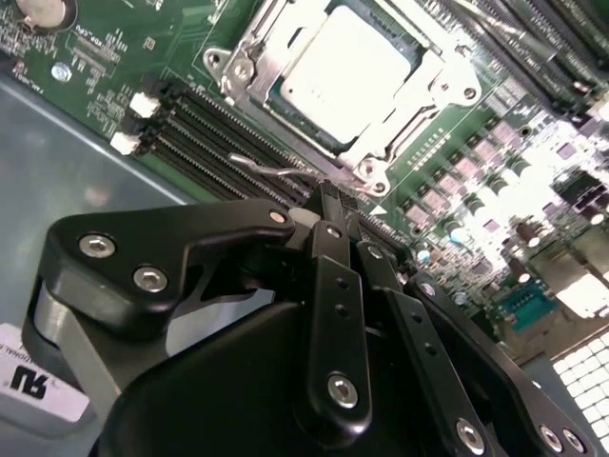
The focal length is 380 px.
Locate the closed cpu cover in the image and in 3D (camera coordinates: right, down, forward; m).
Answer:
(418, 82), at (0.047, -0.058, 0.152)

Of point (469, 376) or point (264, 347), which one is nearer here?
point (264, 347)

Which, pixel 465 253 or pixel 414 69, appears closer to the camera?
pixel 414 69

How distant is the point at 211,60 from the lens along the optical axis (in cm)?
16.0

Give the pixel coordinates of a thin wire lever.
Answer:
(271, 170)

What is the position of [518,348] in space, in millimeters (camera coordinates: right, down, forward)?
(116, 66, 201)

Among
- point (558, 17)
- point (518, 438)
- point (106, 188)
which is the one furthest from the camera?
point (106, 188)

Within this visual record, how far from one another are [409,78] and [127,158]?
13.3 cm

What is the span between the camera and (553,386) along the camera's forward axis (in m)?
0.177

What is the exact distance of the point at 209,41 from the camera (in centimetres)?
15.6

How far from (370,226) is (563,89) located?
0.327ft

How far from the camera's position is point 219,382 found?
2.53 inches

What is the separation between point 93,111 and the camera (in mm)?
174

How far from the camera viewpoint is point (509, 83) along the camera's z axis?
6.16 inches

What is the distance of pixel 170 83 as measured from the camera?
15.6cm

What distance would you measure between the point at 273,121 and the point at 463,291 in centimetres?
14.0

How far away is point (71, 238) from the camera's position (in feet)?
0.236

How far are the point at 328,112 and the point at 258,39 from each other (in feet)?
0.132

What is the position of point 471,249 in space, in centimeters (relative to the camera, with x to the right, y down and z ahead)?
(8.9, 1.3, 19.8)
